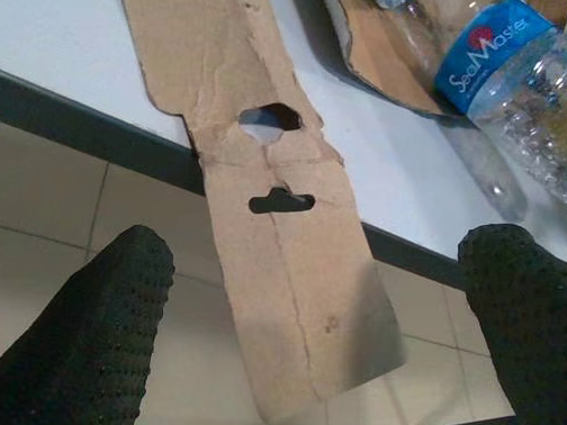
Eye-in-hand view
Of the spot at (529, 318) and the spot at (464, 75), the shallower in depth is the spot at (529, 318).
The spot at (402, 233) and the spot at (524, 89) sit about 0.092m from each other.
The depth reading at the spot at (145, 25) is 0.130m.
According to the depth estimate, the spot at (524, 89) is 0.195m from the camera.
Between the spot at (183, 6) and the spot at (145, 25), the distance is 0.014m.
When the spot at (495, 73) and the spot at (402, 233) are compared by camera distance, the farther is the spot at (495, 73).
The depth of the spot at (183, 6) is 0.137m.
